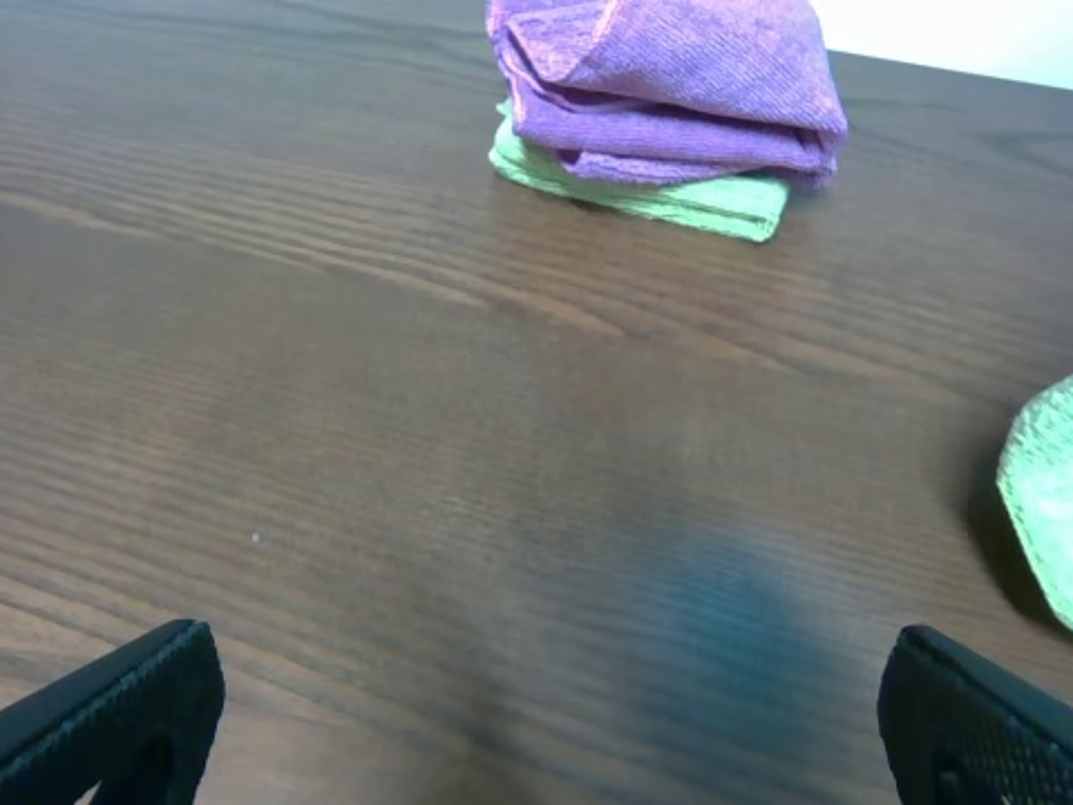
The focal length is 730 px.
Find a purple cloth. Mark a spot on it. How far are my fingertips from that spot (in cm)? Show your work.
Where the fingertips would meet: pixel (536, 660), depth ≈ 9.5 cm
Purple cloth: pixel (669, 90), depth ≈ 30.4 cm
Forward = object depth − fingertip depth = 30.4 − 9.5 = 20.9 cm
Right of the fingertips ≈ 5.4 cm
Down from the fingertips ≈ -16.5 cm
Total distance = √(forward² + right² + down²) = √(20.9² + 5.4² + (-16.5)²) = 27.2 cm
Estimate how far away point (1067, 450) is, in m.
0.213
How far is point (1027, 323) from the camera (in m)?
0.339
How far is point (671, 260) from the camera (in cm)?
35.2
